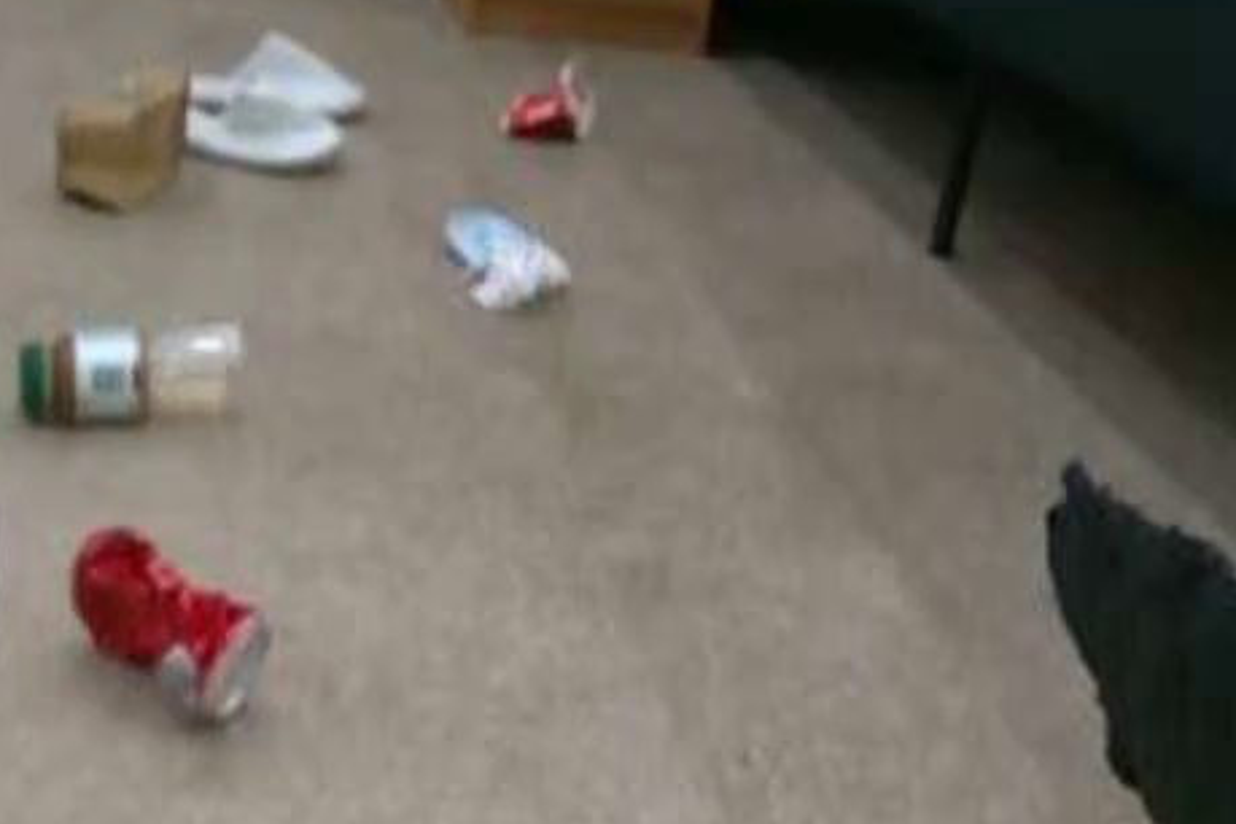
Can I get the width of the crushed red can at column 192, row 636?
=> 5.5 centimeters
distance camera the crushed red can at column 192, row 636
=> 72.5 centimeters
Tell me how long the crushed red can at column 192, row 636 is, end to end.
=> 12.1 centimeters
